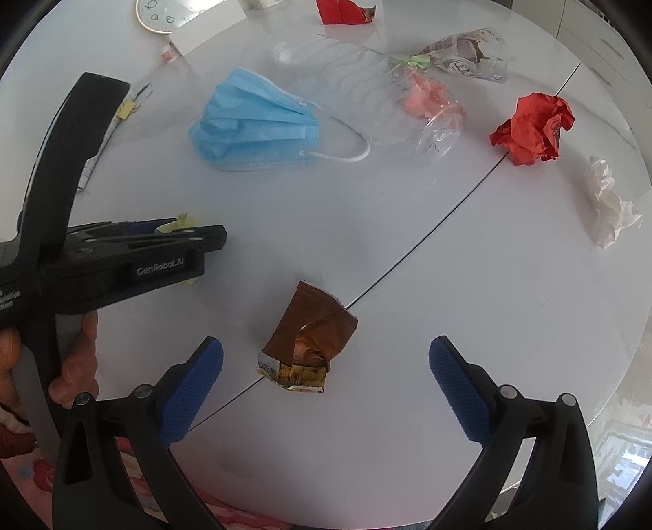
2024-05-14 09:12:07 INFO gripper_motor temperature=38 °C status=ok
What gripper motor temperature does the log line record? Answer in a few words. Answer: 38 °C
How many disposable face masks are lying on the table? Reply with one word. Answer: One
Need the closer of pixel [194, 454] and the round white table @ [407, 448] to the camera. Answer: the round white table @ [407, 448]
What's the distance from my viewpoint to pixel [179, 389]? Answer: 2.6in
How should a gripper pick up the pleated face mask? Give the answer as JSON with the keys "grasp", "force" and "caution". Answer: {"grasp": "pinch the pleated fabric body", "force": "light", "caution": "avoid snagging or pulling the ear loop"}
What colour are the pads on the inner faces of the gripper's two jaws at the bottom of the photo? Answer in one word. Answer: Blue
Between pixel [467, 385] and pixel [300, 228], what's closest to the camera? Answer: pixel [467, 385]
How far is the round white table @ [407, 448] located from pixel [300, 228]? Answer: 6.8in
